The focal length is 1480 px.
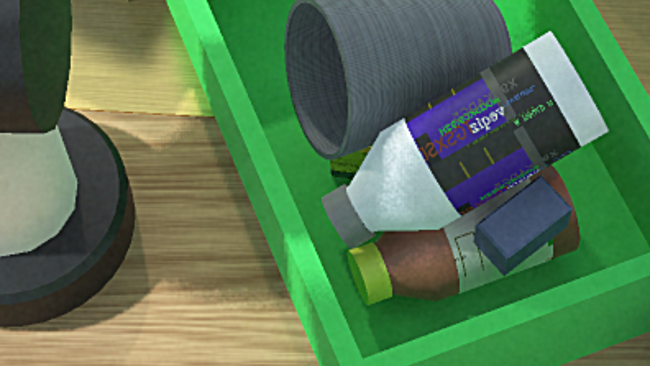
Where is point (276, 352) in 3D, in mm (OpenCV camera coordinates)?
(-25, 89, 777)

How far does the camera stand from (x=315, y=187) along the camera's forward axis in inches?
32.35

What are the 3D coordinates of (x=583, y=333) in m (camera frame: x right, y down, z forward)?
(0.129, 0.076, 0.740)

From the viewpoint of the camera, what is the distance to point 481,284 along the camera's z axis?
767 millimetres

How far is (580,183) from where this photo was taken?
0.817 meters

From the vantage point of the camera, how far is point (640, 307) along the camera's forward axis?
29.12 inches

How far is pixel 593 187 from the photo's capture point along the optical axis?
816 millimetres

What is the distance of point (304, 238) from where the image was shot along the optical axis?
2.376 feet

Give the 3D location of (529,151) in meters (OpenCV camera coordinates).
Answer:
(0.097, -0.015, 0.705)

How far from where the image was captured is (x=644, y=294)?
0.726 m

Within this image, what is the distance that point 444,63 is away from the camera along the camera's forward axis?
0.743 metres

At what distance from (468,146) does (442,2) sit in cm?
9.3

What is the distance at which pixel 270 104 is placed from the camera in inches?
33.49
